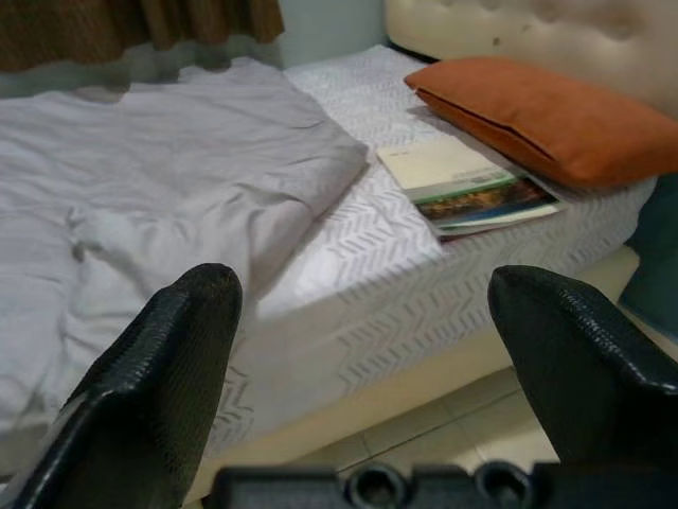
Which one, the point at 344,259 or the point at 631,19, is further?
the point at 631,19

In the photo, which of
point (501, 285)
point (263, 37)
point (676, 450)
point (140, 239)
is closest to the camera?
point (676, 450)

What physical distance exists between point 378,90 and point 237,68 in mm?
395

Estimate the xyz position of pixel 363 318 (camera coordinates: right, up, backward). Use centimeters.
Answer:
(3.3, -9.0, -56.3)

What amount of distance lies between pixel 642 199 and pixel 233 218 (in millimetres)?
655

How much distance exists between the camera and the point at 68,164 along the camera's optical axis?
2.639 ft

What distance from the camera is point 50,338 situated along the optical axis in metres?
0.442

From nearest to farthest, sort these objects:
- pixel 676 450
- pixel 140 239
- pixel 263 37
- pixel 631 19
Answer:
pixel 676 450 < pixel 140 239 < pixel 631 19 < pixel 263 37

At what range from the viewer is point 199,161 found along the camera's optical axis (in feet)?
2.565

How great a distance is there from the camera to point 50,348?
0.432 metres

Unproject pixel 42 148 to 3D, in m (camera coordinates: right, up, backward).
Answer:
(-0.591, 0.202, -0.848)

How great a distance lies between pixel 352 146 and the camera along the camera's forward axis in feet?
2.338

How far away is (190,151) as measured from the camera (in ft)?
2.690

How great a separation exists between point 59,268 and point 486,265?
572 millimetres

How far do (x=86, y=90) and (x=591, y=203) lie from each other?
1.147 meters

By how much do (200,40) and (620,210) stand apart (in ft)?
3.315

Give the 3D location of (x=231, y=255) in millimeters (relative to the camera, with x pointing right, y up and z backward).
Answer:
(-119, -5, -473)

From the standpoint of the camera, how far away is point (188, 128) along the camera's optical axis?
2.937 ft

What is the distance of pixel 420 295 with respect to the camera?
1.920ft

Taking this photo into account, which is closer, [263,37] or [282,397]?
[282,397]

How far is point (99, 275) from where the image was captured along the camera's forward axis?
462 millimetres

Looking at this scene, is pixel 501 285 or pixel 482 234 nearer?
pixel 501 285

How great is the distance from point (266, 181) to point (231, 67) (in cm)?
71.2
